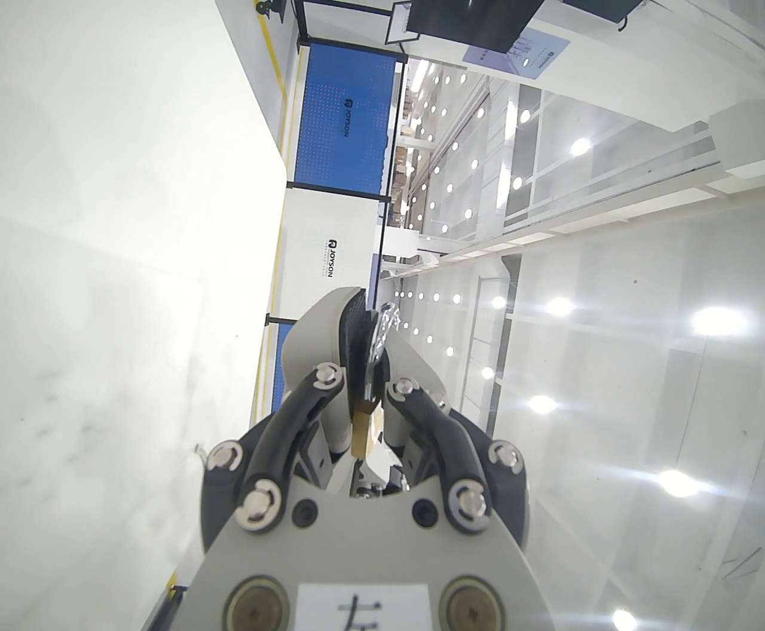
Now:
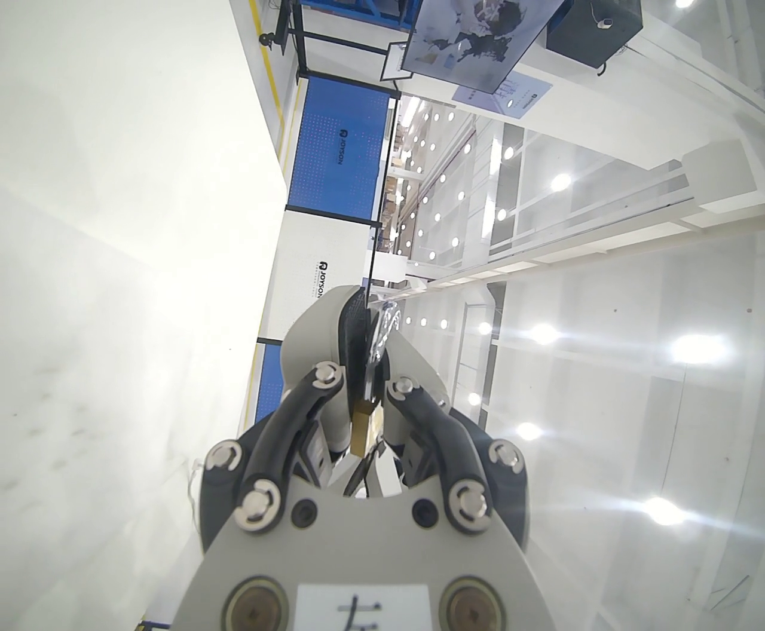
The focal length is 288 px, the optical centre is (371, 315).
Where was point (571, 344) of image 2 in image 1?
[588, 316]
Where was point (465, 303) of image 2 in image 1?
[478, 277]
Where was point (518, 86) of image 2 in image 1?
[533, 44]
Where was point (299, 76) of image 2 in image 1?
[300, 44]
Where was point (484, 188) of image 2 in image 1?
[499, 155]
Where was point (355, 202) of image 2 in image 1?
[363, 177]
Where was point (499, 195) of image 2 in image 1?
[515, 162]
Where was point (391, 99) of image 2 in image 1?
[397, 63]
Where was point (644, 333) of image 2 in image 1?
[665, 304]
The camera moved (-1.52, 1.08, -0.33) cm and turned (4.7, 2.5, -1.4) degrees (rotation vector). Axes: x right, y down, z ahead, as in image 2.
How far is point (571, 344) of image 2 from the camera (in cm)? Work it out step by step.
In image 1: (588, 316)
Lens distortion: small
Corrected for the turn = (588, 316) rotated by (-4.7, -2.5, 1.4) degrees = (569, 344)
Shift in x = 569 - 571 = -2 px, too small to triangulate
Depth by eye: about 678.3 cm
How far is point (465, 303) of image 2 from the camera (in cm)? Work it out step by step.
In image 1: (478, 277)
Lens distortion: small
Corrected for the turn = (478, 277) rotated by (-4.7, -2.5, 1.4) degrees = (464, 304)
Shift in x = 464 - 465 = -1 px, too small to triangulate
Depth by eye: about 1065.7 cm
